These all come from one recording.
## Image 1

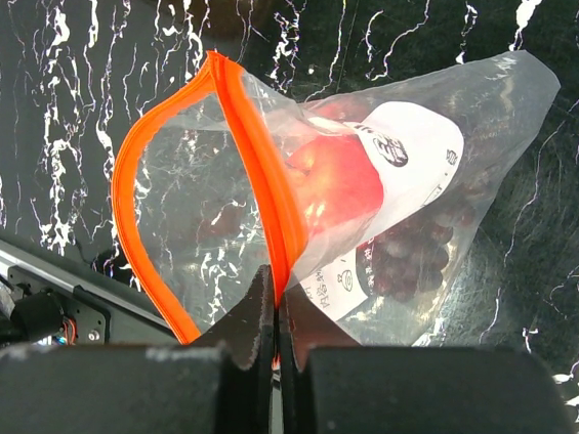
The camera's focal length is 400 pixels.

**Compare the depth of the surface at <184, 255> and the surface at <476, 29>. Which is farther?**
The surface at <184, 255>.

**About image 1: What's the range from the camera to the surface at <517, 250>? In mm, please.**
Roughly 323 mm.

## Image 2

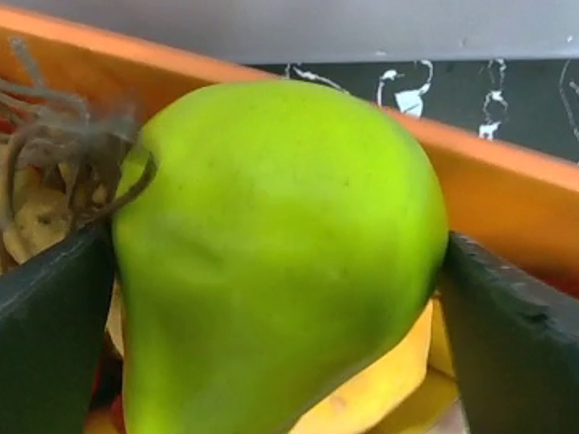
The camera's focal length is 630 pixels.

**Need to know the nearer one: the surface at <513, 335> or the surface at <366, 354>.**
The surface at <513, 335>.

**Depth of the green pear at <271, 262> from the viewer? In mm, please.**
Roughly 113 mm.

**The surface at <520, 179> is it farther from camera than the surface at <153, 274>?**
Yes.

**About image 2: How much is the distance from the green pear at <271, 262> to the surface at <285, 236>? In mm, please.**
Roughly 5 mm.

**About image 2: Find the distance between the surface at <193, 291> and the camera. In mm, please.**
Roughly 117 mm.

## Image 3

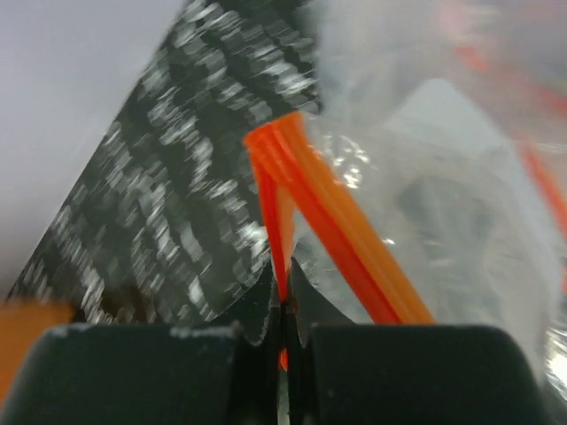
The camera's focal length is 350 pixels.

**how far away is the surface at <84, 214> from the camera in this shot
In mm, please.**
Roughly 626 mm.

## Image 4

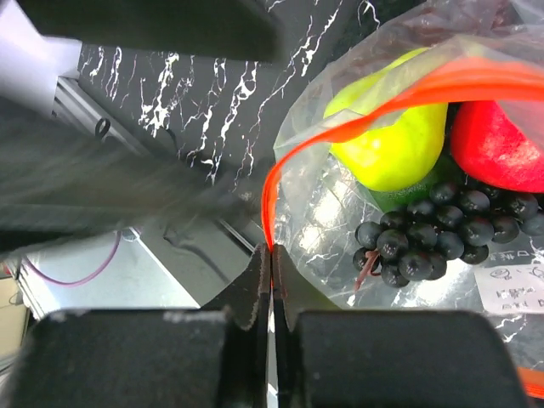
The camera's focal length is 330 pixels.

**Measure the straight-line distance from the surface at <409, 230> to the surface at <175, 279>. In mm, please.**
Roughly 377 mm.

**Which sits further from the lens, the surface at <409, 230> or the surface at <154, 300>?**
The surface at <154, 300>.

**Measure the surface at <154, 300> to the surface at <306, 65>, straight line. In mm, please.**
Roughly 423 mm.

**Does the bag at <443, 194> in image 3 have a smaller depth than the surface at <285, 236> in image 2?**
No.

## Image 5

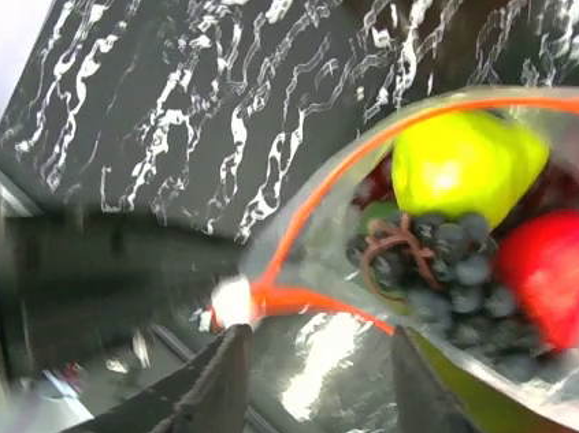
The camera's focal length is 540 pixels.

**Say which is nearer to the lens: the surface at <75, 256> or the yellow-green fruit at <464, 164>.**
The surface at <75, 256>.

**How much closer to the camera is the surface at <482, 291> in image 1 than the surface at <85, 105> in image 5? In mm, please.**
279 mm.

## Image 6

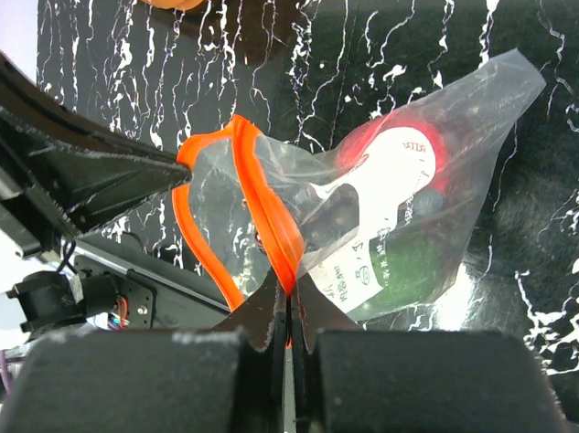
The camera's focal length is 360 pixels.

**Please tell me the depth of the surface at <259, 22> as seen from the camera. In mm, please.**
Roughly 424 mm.

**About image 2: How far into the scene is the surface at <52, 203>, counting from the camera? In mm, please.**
Roughly 174 mm.

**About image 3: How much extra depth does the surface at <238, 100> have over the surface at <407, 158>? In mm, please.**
Roughly 121 mm.

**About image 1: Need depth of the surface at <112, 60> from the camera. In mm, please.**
Roughly 448 mm.

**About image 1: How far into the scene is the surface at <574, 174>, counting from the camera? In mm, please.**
Roughly 299 mm.

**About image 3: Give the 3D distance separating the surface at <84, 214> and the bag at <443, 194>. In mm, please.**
Roughly 598 mm.

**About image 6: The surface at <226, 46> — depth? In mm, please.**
Roughly 450 mm.

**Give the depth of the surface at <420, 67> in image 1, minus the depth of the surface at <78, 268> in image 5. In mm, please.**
121 mm.

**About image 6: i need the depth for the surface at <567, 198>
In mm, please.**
Roughly 300 mm.

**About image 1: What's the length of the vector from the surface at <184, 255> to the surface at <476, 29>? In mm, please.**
Roughly 358 mm.

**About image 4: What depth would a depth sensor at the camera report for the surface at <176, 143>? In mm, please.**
Roughly 473 mm.

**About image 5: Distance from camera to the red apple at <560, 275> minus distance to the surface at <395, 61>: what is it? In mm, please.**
Roughly -169 mm.

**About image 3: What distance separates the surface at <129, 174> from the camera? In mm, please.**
Roughly 564 mm.

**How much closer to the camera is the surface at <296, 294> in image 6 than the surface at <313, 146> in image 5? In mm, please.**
368 mm.

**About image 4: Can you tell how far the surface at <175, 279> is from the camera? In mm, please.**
Roughly 499 mm.

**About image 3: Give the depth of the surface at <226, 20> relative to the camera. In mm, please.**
Roughly 473 mm.

